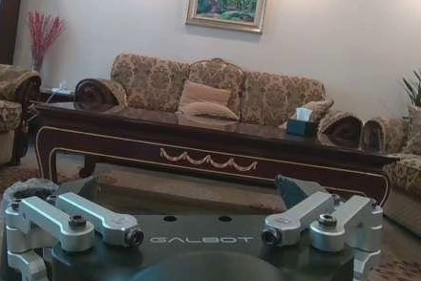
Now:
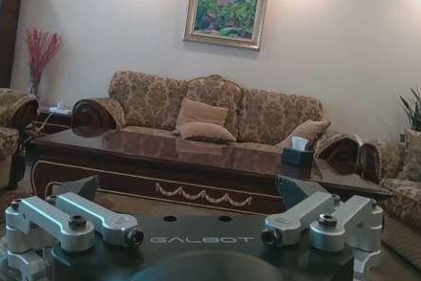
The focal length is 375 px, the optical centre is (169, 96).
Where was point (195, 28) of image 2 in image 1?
[197, 11]
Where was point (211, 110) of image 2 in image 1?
[213, 92]
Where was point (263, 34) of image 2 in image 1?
[266, 18]
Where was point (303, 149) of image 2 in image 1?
[307, 119]
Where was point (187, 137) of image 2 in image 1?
[190, 114]
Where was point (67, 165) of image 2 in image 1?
[71, 131]
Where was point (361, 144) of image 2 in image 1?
[364, 123]
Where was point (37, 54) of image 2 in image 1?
[39, 37]
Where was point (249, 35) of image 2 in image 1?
[251, 19]
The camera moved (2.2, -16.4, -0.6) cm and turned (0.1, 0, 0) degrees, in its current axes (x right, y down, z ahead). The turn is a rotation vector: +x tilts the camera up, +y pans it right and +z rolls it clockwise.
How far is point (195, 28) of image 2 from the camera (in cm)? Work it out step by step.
Match in image 1: (197, 11)
Lens distortion: small
With the camera's turn undone = (197, 11) rotated by (-0.1, 0, 0) degrees = (197, 12)
Parallax in y = 12 − 28 = -16 px
Pixels from centre = 12 − 96 = -84 px
Depth = (focal length × move down − pixels from centre × move ahead) / parallax = (375 × (-16.4) − (-84) × (-0.6)) / (-16) = (-6150 − 50.4) / (-16) = -6200.4 / (-16) = 387.5 cm
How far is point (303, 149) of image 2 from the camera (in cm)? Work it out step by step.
Match in image 1: (307, 119)
Lens distortion: small
With the camera's turn undone = (307, 119) rotated by (-0.1, 0, 0) degrees = (307, 120)
Parallax in y = 120 − 149 = -29 px
Pixels from centre = 120 − 96 = 24 px
Depth = (focal length × move down − pixels from centre × move ahead) / parallax = (375 × (-16.4) − 24 × (-0.6)) / (-29) = (-6150 − (-14.4)) / (-29) = -6135.6 / (-29) = 211.6 cm
